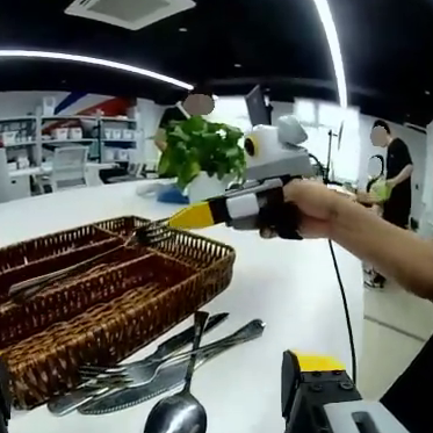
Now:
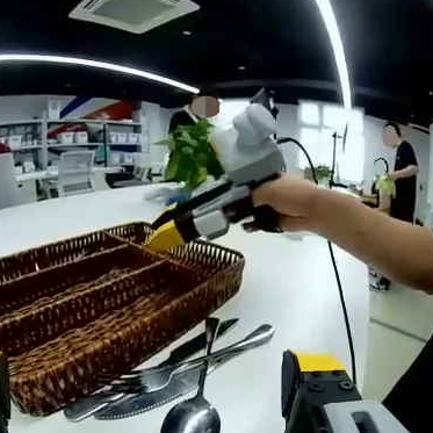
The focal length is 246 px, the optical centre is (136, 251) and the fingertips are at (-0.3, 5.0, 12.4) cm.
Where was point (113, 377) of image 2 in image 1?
[98, 371]
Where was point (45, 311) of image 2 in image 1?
[31, 304]
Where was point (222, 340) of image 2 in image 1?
[211, 335]
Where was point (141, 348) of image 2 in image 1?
[126, 342]
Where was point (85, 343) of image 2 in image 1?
[71, 336]
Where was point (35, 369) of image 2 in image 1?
[20, 362]
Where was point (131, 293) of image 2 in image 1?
[119, 286]
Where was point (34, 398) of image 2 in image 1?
[17, 391]
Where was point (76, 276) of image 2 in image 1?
[63, 269]
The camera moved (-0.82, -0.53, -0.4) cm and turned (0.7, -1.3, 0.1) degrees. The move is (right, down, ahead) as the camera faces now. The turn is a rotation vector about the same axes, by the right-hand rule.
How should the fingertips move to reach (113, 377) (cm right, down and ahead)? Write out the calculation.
In image 1: (98, 371)
Lens distortion: too large to triangulate
Estimated depth ≈ 20.2 cm
Right of the camera ≈ -2.1 cm
Down from the camera ≈ 11.4 cm
From the fingertips = (right, down, depth) - fingertips = (-2.1, 11.4, 20.2) - (-0.3, 5.0, 12.4) = (-1.8, 6.4, 7.8) cm
If I closed now, would that point be between the fingertips? no
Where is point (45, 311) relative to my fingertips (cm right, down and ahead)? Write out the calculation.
In image 1: (31, 304)
Lens distortion: too large to triangulate
Estimated depth ≈ 23.5 cm
Right of the camera ≈ -9.3 cm
Down from the camera ≈ 6.2 cm
From the fingertips = (right, down, depth) - fingertips = (-9.3, 6.2, 23.5) - (-0.3, 5.0, 12.4) = (-9.0, 1.2, 11.1) cm
If I closed now, would that point be between the fingertips? no
